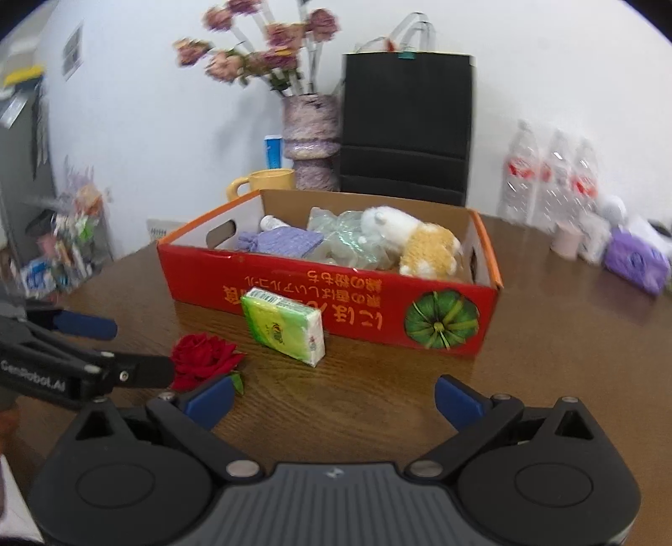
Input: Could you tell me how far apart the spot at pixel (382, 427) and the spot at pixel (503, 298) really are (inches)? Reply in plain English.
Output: Measured in 3D, the distance from the spot at pixel (382, 427) to the spot at pixel (503, 298) is 9.1in.
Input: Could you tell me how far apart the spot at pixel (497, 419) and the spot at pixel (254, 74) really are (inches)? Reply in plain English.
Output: Measured in 3D, the distance from the spot at pixel (497, 419) to the spot at pixel (254, 74) is 28.1in.
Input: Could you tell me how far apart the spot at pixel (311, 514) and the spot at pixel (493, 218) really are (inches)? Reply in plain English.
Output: Measured in 3D, the distance from the spot at pixel (311, 514) to the spot at pixel (493, 218) is 27.0in.
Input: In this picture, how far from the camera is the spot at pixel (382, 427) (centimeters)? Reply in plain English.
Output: From the lens, the spot at pixel (382, 427) is about 19.8cm away.
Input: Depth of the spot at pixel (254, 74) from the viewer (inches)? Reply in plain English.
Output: The spot at pixel (254, 74) has a depth from the camera of 20.3in.
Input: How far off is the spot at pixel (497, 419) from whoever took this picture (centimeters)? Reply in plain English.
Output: The spot at pixel (497, 419) lies at roughly 7.2cm from the camera.
